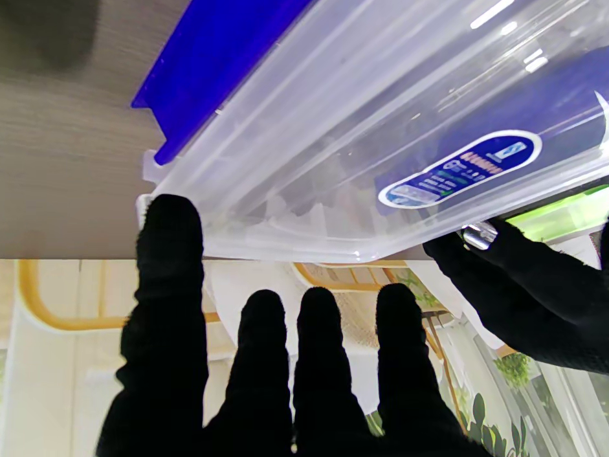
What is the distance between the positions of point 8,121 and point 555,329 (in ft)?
0.92

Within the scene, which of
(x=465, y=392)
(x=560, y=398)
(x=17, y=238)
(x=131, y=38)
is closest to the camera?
(x=131, y=38)

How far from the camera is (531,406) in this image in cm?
67.7

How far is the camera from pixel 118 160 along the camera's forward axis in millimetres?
197

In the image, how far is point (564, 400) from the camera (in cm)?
73.1

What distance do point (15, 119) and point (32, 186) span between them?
6.4cm

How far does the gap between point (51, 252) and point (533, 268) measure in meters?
0.35

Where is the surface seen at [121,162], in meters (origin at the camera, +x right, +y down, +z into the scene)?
(-0.103, -0.037, 0.199)

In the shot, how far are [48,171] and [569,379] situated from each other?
973 millimetres

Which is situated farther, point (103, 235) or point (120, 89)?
point (103, 235)

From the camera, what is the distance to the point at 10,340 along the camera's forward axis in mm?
292

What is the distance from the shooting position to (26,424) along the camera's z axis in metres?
0.28

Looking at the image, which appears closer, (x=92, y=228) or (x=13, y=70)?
(x=13, y=70)

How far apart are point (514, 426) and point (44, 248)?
732mm

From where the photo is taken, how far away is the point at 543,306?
188 mm

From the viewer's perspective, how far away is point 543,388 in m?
0.73

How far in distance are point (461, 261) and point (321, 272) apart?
31.5 centimetres

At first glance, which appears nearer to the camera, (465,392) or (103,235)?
(103,235)

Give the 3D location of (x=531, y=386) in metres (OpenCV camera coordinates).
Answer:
(0.457, 0.318, 0.713)

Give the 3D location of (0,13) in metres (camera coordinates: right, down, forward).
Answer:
(-0.099, -0.070, 0.112)

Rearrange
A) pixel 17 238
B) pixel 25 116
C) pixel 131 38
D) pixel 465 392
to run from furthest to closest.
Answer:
pixel 465 392
pixel 17 238
pixel 25 116
pixel 131 38

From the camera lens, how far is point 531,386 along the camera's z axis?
71.3 cm

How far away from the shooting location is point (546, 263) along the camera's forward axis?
170mm
